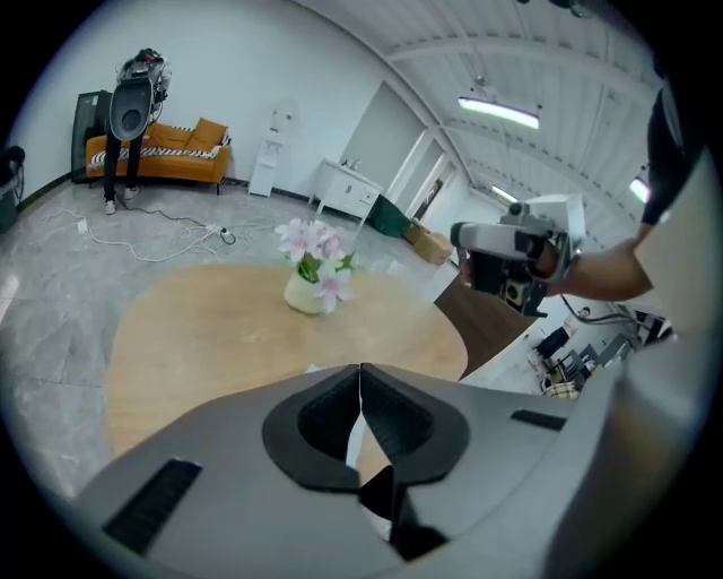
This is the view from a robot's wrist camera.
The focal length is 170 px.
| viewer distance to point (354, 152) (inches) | 102.2 |
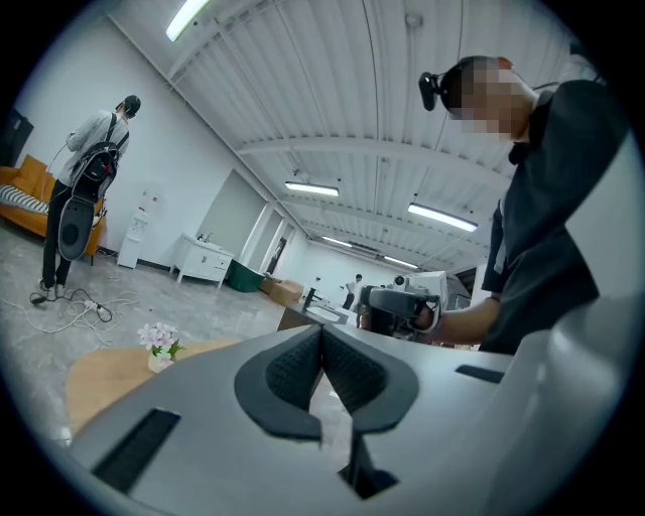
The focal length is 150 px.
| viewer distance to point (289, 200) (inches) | 164.0 |
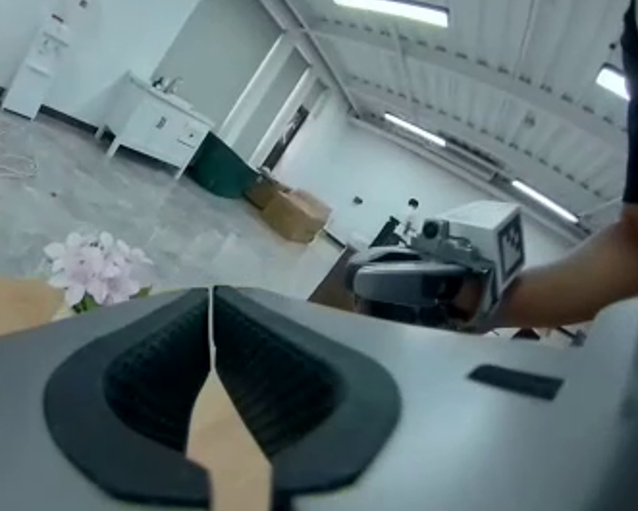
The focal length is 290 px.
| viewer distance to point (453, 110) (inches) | 165.2 |
